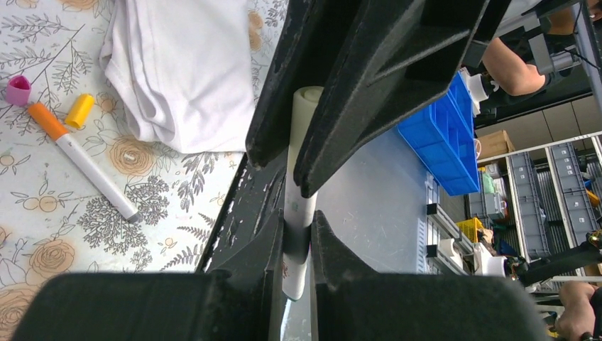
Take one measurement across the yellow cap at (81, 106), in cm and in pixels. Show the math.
Real span ≈ 3.3 cm
Endpoints: (72, 126), (88, 94)
Span in pixels = √((88 − 72)² + (126 − 94)²) = 36 px
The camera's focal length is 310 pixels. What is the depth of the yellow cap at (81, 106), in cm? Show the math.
Distance = focal length × real span ÷ span in pixels = 310 × 3.3 ÷ 36 = 28.4 cm
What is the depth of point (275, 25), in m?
0.51
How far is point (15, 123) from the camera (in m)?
0.24
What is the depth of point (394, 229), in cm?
62.5
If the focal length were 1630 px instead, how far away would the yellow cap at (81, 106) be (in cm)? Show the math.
Distance = focal length × real span ÷ span in pixels = 1630 × 3.3 ÷ 36 = 149.4 cm
